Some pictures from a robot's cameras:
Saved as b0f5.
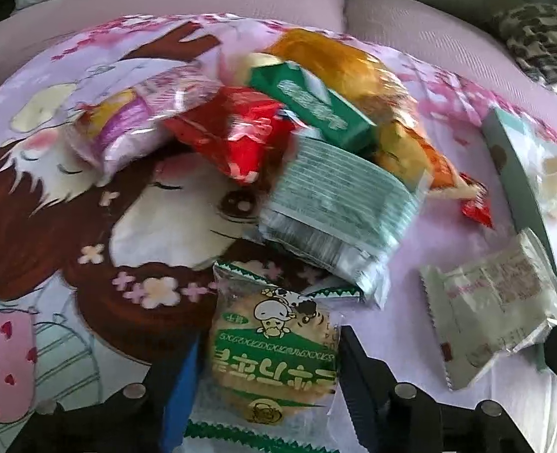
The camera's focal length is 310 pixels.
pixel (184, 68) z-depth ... 17.6 cm
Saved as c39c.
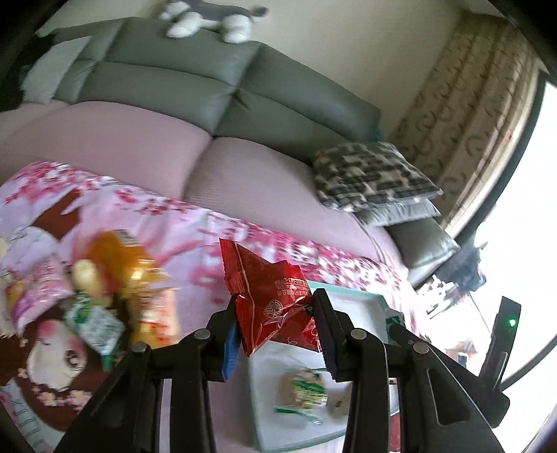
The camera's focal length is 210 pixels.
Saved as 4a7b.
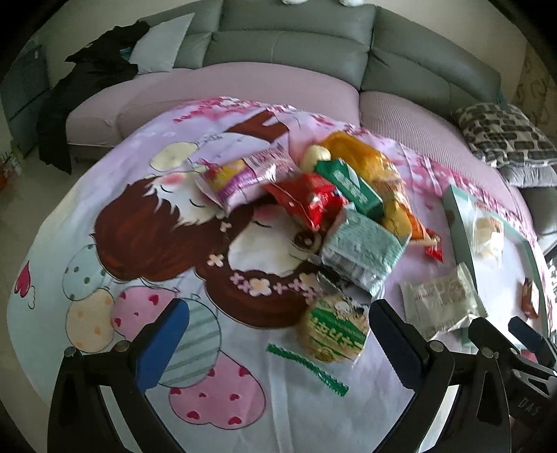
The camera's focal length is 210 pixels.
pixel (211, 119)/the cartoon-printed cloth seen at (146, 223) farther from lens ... pixel (211, 119)
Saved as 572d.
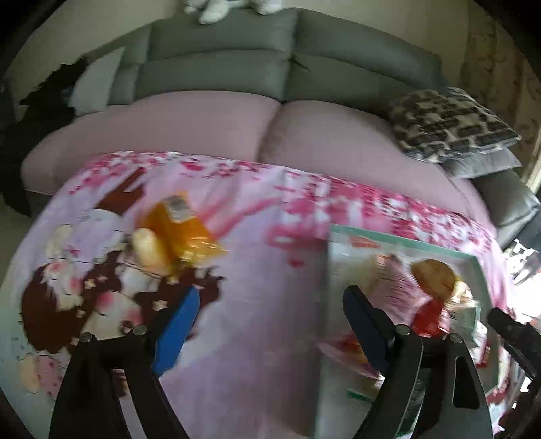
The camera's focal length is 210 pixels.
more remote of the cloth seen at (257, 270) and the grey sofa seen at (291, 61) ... the grey sofa
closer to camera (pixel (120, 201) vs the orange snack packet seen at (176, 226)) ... the orange snack packet seen at (176, 226)
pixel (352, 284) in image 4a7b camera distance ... 17.4 cm
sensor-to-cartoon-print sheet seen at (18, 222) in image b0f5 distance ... 13.2 cm
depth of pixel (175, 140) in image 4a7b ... 25.9 cm
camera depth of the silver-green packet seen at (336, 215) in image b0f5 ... 12.6 cm
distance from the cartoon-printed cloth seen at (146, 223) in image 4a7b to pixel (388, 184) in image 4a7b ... 25.2 cm
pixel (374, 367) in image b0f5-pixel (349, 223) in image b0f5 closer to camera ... pixel (374, 367) in image b0f5
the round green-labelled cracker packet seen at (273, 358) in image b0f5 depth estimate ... 9.8 cm
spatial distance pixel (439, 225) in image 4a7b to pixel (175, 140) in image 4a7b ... 38.4 cm
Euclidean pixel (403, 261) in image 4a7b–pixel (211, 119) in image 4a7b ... 34.5 cm
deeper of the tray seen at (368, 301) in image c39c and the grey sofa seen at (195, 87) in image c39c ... the grey sofa
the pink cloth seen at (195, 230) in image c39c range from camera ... 32.5 cm
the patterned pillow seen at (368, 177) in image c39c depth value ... 60.6 cm
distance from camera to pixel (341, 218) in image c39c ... 61.7 cm
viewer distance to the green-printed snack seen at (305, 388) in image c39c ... 19.6 cm
